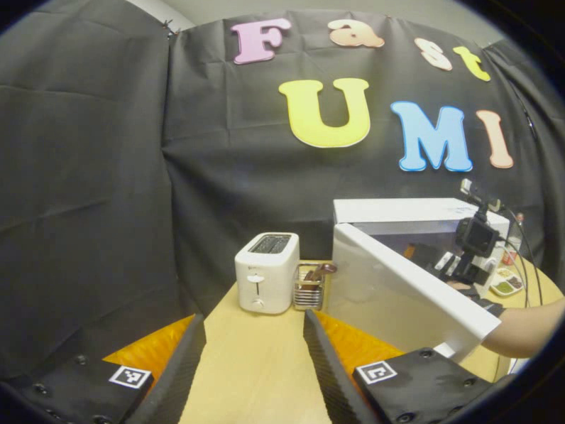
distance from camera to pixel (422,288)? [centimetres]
19.6 cm
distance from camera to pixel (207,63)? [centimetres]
81.0 cm
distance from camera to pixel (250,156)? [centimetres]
85.3 cm
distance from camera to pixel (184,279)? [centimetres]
99.7 cm
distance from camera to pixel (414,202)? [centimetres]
64.0 cm
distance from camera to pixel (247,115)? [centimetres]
83.3 cm
